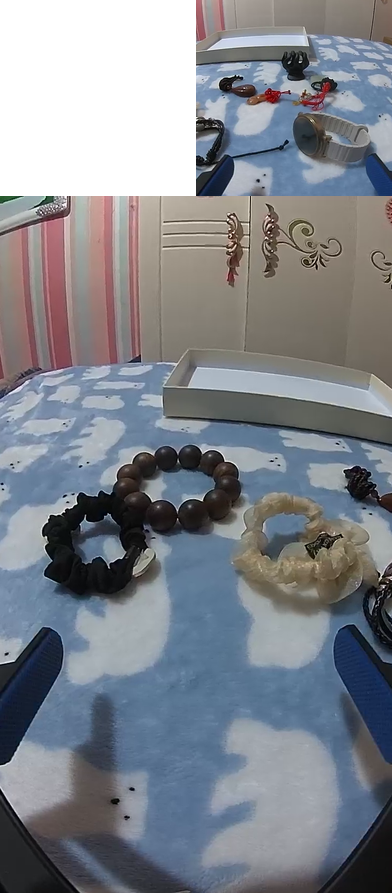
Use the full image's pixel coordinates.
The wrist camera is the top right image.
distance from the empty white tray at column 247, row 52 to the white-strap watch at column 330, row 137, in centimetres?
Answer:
28.4 centimetres
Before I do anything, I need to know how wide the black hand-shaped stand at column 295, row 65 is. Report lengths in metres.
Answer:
0.046 metres
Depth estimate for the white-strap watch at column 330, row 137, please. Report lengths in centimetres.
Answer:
13.9 centimetres
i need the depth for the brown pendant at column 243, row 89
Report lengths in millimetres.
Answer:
234 millimetres
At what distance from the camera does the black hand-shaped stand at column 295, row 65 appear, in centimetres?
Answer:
26.9 centimetres
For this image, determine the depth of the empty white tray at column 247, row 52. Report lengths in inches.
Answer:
13.0 inches
